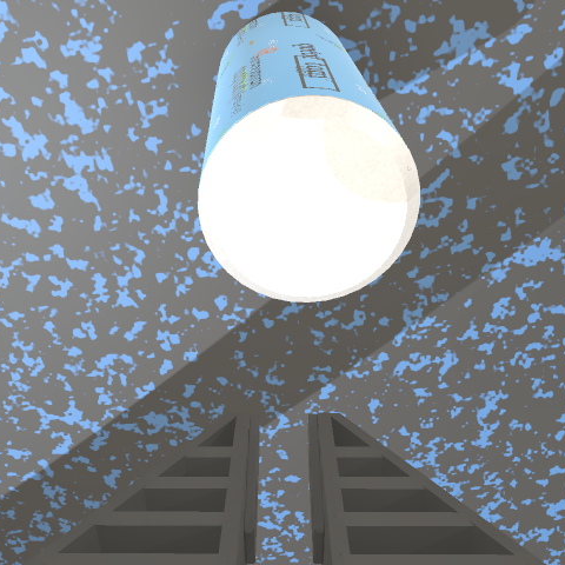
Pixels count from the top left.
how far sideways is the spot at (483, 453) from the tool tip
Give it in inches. Maybe 4.5 in to the right.
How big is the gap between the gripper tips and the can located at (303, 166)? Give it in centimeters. I estimate 6.8 cm.
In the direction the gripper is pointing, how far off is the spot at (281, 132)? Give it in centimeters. Still 6.6 cm.
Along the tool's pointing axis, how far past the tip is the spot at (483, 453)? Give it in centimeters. 20.1 cm ahead.
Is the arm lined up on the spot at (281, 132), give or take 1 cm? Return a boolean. false
